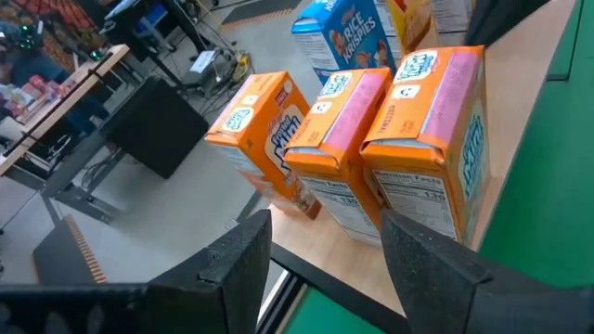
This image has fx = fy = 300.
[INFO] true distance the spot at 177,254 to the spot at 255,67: 178 centimeters.
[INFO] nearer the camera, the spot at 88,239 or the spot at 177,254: The spot at 177,254.
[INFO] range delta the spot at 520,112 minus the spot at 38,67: -204 centimeters.
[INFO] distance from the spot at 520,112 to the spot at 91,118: 288 centimeters.
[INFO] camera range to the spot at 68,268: 236 centimeters.
